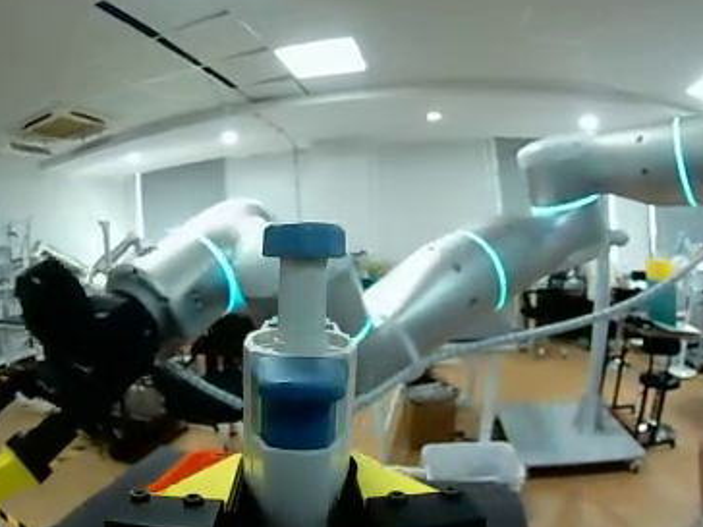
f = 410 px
Input: The point at (505, 43) nearer to the lens than the point at (68, 487)?
A) No B) Yes
Output: A
Input: Quick one: depth of the point at (464, 199)?
A) 7.34 meters B) 5.02 meters
Output: B
Input: How far into the scene is the point at (45, 2), counting from the camera?
A) 2.05 meters B) 1.40 meters
Output: B
Input: Can you measure the point at (389, 0) to the point at (45, 2)?
A) 0.19 meters B) 1.96 meters C) 0.90 meters D) 0.41 meters
Output: B
